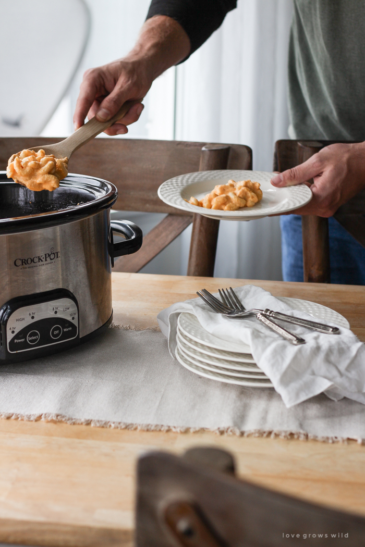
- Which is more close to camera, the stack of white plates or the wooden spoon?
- The stack of white plates.
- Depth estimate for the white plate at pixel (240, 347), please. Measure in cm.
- ~89.8 centimeters.
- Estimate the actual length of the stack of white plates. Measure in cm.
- ~21.3 centimeters.
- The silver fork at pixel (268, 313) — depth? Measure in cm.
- ~96.1 centimeters.
